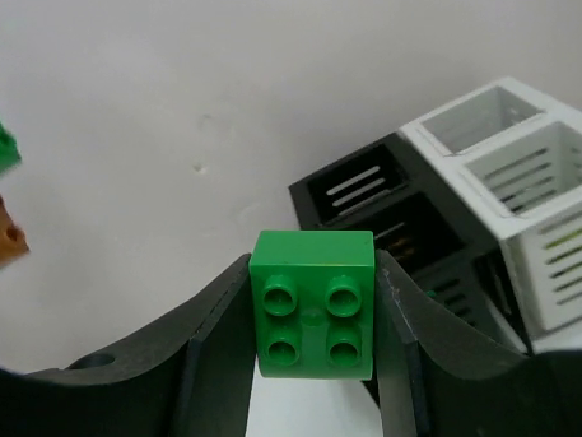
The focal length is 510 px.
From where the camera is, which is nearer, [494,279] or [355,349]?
[355,349]

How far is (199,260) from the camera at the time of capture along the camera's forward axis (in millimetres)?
524

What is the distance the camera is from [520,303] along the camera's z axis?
31.9 centimetres

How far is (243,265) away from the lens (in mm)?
134

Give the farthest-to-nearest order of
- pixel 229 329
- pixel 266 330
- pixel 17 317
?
1. pixel 17 317
2. pixel 266 330
3. pixel 229 329

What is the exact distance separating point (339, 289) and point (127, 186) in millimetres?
391

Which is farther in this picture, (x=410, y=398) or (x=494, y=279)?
(x=494, y=279)

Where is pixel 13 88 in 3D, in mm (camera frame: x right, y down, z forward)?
(-226, -106, 424)

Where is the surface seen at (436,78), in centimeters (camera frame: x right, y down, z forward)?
(13.6, -13.1, 45.5)

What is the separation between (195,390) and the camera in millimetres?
79

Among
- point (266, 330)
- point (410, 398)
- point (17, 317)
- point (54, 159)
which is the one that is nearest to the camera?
point (410, 398)

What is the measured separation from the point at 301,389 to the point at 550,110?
298mm

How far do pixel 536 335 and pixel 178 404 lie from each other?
33.6cm

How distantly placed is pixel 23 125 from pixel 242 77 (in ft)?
0.620

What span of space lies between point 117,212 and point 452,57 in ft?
1.129

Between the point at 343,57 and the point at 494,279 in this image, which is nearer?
the point at 494,279

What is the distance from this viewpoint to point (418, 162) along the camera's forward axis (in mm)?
375

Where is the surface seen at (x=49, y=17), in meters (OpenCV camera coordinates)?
(-0.188, -0.157, 0.400)

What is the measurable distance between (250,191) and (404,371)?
1.383 ft

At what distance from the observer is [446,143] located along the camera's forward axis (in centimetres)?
43.5

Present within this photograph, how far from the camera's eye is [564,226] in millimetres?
286

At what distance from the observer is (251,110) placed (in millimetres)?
453

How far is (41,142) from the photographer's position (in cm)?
44.8
